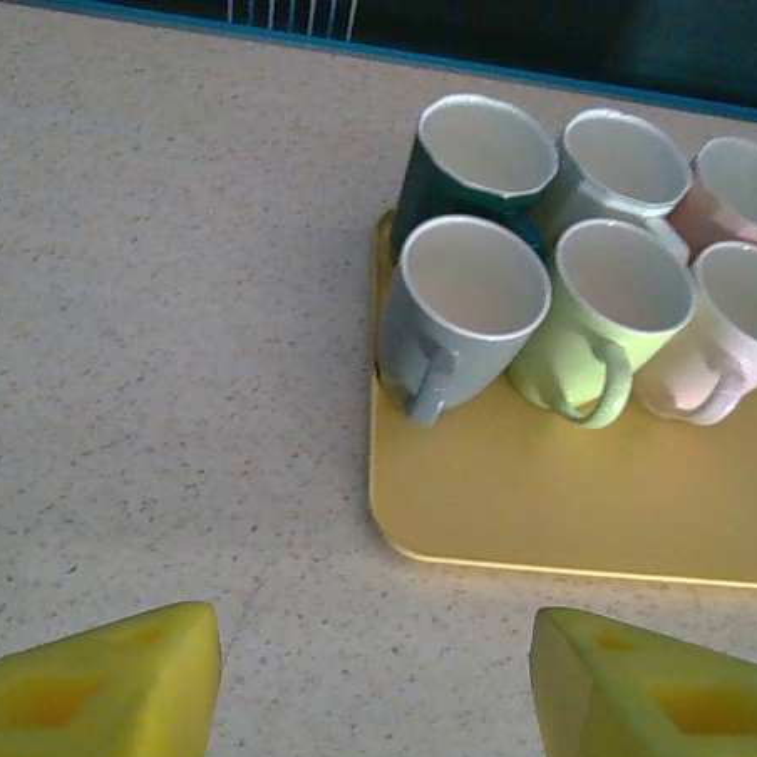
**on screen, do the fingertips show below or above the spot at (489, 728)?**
above

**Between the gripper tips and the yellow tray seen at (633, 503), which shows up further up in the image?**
the yellow tray seen at (633, 503)

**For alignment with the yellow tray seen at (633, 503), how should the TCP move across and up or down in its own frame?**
right by 16.0 centimeters, then down by 16.6 centimeters

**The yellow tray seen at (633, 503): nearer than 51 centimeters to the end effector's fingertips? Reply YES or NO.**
YES

